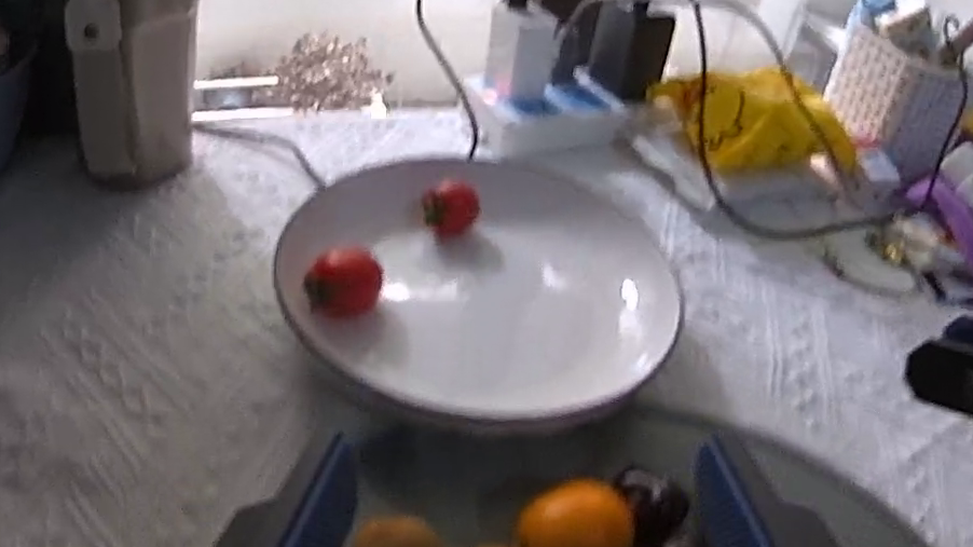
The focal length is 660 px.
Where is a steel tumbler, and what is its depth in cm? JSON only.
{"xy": [136, 38], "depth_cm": 26.6}
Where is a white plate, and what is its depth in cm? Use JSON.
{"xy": [525, 384], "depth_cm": 26.6}
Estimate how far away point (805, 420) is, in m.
0.284
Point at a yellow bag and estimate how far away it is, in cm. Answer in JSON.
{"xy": [750, 119], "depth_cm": 38.9}
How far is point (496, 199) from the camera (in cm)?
34.7
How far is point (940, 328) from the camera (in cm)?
35.5
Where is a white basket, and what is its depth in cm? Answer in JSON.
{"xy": [903, 90], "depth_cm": 41.8}
